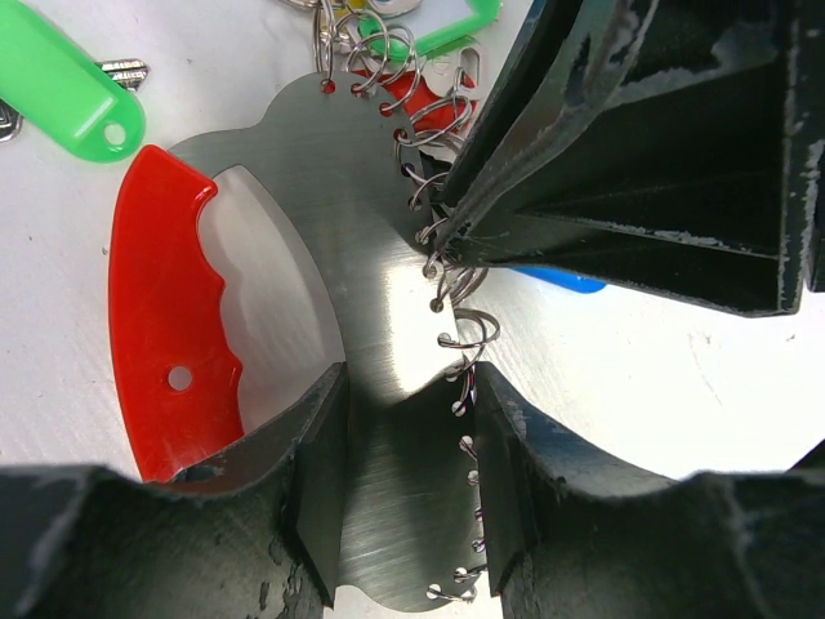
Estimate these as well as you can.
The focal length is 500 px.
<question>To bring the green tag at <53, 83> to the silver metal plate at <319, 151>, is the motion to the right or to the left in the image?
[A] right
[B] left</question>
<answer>A</answer>
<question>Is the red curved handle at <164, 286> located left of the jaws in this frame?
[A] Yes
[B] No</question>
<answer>A</answer>
